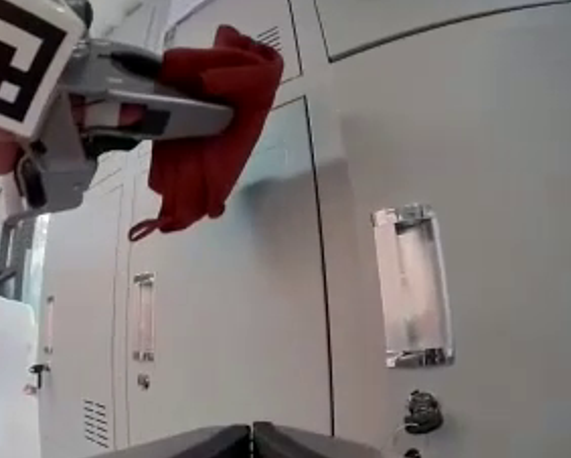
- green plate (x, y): No green plate in this image.
- depth at point (x=197, y=100): 0.196 m.
- the label holder at pixel (x=408, y=284) depth estimate: 0.193 m.
